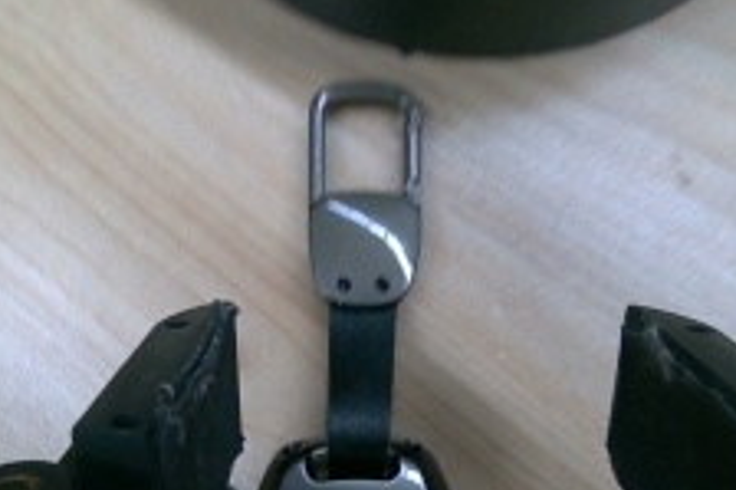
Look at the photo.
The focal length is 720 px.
How wide must the gripper open to fit around the silver clip at (366, 225)?
Answer: Approximately 2.0 cm.
The silver clip at (366, 225) is how far from the camera?
Answer: 13.0 cm or so.
